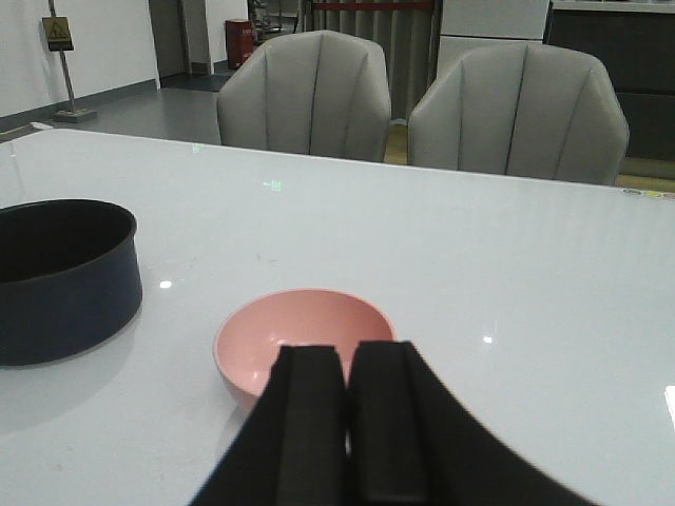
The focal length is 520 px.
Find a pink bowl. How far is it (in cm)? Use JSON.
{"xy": [299, 316], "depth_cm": 43.8}
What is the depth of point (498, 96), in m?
1.25
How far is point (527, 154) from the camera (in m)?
1.25
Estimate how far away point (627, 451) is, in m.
0.37
